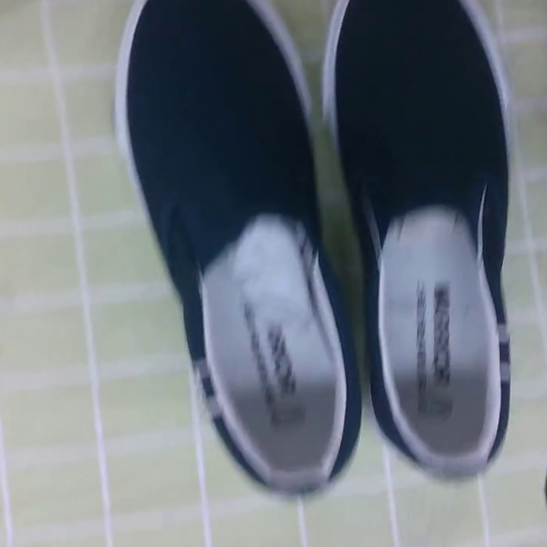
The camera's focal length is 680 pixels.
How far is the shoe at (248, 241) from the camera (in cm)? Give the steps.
Real size: about 7.1 cm
Endpoints: (164, 257), (320, 229)
Apparent size = sqrt((320 - 164)^2 + (257 - 229)^2) = 158 px
Depth = focal length * real size / apparent size = 680 * 7.1 / 158 = 30.6 cm
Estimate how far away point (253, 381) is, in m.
0.31
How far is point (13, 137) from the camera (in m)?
0.36
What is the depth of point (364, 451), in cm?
36.2
